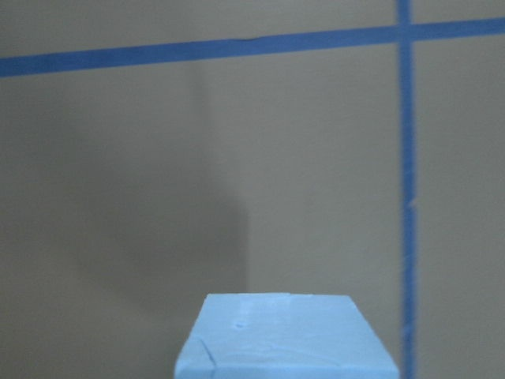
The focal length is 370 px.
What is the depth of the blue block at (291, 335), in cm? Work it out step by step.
True span ≈ 5.8 cm
Opposite edges: (189, 335), (375, 335)
Apparent span = 375 - 189 = 186 px
Distance = focal length * true span / apparent span = 370 * 5.8 / 186 = 11.5 cm
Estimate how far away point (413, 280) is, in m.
0.24
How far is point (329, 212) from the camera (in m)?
0.23
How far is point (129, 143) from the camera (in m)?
0.21
